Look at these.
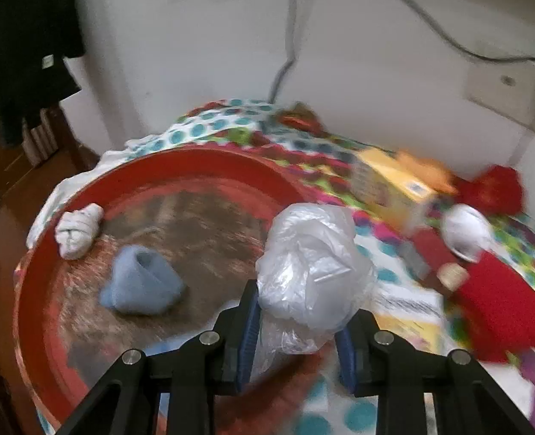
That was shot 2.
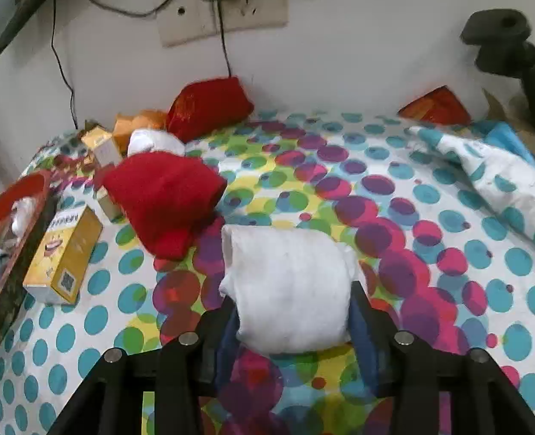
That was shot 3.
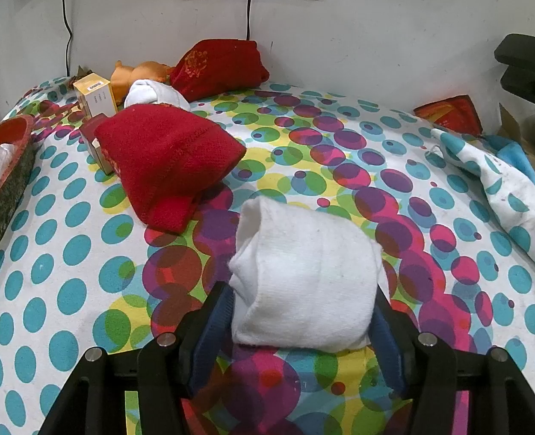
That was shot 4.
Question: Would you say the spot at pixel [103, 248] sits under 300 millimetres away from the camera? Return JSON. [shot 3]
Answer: {"answer": true}

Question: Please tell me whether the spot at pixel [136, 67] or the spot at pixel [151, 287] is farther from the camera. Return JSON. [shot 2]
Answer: {"answer": "spot at pixel [136, 67]"}

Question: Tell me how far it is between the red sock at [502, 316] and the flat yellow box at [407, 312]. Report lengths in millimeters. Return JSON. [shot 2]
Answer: {"answer_mm": 75}

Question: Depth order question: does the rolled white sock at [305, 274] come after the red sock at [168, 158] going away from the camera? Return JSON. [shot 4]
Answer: {"answer": false}

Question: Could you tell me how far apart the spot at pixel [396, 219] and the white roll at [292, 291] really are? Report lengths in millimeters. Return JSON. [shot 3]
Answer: {"answer_mm": 110}

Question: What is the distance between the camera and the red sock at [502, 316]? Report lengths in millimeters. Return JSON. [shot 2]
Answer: {"answer_mm": 118}

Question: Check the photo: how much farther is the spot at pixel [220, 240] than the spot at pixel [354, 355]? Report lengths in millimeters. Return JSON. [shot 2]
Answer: {"answer_mm": 178}

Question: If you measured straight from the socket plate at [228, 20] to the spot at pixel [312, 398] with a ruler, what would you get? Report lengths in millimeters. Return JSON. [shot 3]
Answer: {"answer_mm": 347}

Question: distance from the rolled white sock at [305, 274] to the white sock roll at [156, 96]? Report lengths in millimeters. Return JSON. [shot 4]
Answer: {"answer_mm": 192}

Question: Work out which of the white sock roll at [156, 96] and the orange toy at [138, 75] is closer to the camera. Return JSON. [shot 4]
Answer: {"answer": "white sock roll"}

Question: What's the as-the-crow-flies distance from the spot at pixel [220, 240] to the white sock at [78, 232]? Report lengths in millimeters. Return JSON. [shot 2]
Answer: {"answer_mm": 164}

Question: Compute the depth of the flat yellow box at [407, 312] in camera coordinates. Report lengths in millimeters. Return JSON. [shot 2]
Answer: {"answer_mm": 153}

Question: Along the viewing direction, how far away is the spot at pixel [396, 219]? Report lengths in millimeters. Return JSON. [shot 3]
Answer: {"answer_mm": 168}

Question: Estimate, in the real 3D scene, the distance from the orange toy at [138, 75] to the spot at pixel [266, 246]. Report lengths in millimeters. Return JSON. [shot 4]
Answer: {"answer_mm": 266}

